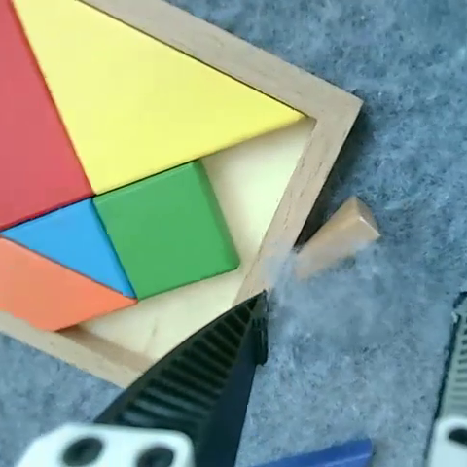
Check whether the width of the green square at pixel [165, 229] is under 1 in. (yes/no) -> no
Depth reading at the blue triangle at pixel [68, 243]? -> 5.5 in
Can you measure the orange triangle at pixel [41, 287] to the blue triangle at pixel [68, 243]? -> 0.8 in
